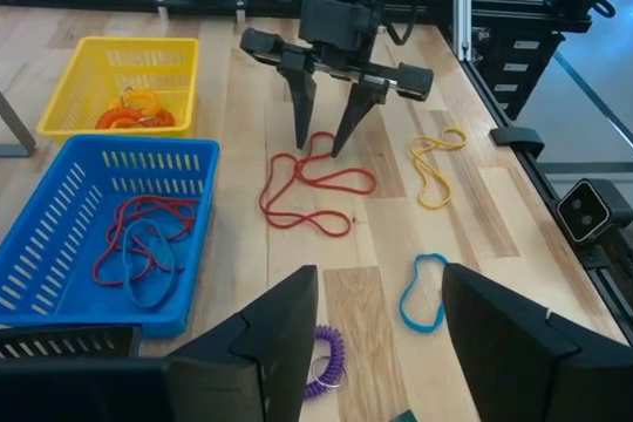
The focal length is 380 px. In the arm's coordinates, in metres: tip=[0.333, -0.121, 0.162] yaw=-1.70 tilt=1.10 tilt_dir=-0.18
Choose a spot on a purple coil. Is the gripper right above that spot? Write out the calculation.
Purple coil: at (324, 359)
Where the gripper would land: below the picture
Error right in the picture ≈ -0.013 m
Error up in the picture ≈ 0.045 m
Picture right, in the arm's axes = (cos(yaw), sin(yaw)) = (cos(-1.70), sin(-1.70)) = (-0.129, -0.992)
Picture up, in the arm's axes = (-sin(yaw), cos(yaw)) = (0.992, -0.129)
Move = error right * picture right + error up * picture up = -0.013 * (-0.129, -0.992) + 0.045 * (0.992, -0.129) = (0.046, 0.007) m
Target = tip + move = (0.333, -0.121) + (0.046, 0.007) = (0.379, -0.114) m
Length of the move = sqrt(0.046^2 + 0.007^2) = 0.047 m
Lined up (within 0.02 m)? 0.047 >= 0.02, so no
